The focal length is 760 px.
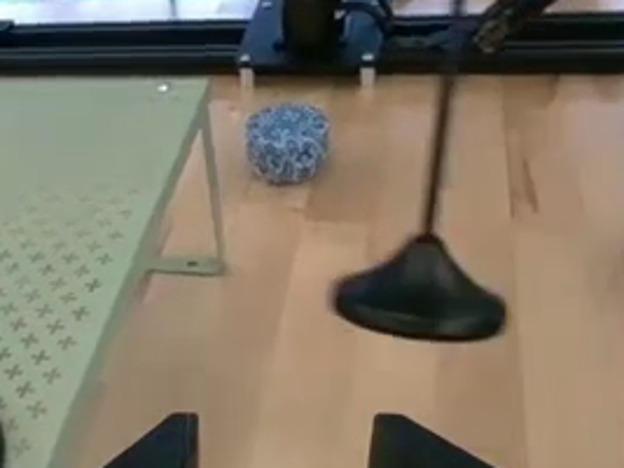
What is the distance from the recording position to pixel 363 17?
0.733 metres

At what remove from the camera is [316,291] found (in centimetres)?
50.0

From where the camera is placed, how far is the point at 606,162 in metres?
0.597

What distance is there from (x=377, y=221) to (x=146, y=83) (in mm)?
200

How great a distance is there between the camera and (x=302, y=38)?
2.261 ft

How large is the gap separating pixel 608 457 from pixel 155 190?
0.267 meters

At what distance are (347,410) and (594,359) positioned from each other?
0.146m

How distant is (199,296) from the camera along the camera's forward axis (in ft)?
1.639

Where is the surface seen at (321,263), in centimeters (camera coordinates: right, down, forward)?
(0.4, 2.1, 52.1)

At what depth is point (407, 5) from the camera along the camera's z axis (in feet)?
2.558

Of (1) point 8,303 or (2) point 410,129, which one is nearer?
(1) point 8,303

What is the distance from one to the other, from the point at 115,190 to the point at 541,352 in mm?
262

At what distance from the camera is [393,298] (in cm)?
30.5

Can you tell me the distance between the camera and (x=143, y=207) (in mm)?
347

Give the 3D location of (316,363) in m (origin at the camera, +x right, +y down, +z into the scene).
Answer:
(0.001, 0.078, 0.452)

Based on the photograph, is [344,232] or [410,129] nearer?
[344,232]

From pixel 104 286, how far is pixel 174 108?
0.140 metres

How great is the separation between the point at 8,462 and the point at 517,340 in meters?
0.316

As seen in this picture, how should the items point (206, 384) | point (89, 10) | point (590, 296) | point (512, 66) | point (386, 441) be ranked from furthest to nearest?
point (89, 10), point (512, 66), point (590, 296), point (206, 384), point (386, 441)

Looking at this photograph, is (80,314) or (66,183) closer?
(80,314)

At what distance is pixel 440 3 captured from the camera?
78.1cm

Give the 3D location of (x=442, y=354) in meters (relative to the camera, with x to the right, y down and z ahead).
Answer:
(0.076, 0.072, 0.456)

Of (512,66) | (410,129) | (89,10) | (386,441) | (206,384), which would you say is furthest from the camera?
(89,10)
